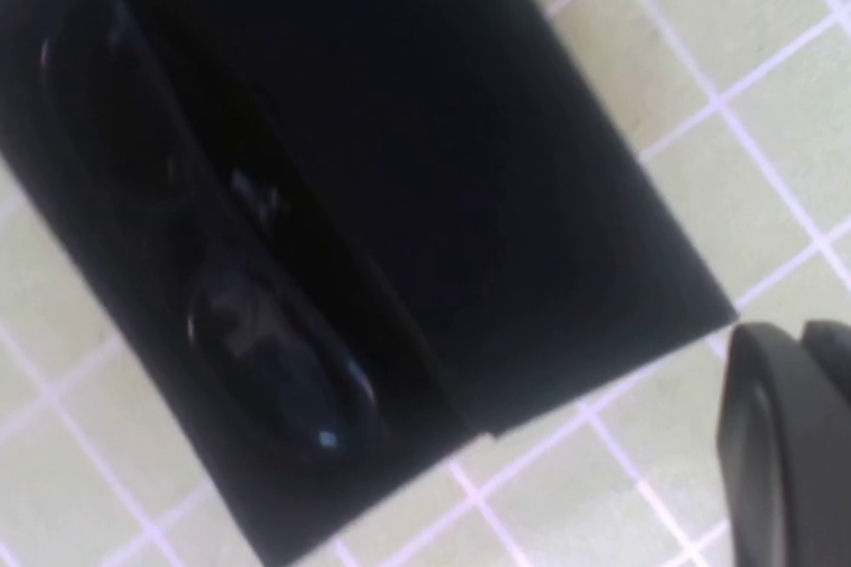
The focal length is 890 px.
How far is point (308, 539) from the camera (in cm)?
22.0
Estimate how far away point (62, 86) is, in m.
0.220
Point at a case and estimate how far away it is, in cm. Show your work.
Position in the image: (472, 182)
Edge pixels: (97, 297), (541, 13)
Size in the image = sqrt((541 - 97)**2 + (297 - 13)**2) = 527 px
Physical size ~ 12.7 cm
Depth = focal length * physical size / size in the image = 890 * 12.7 / 527 = 21.4 cm
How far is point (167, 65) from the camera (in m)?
0.217
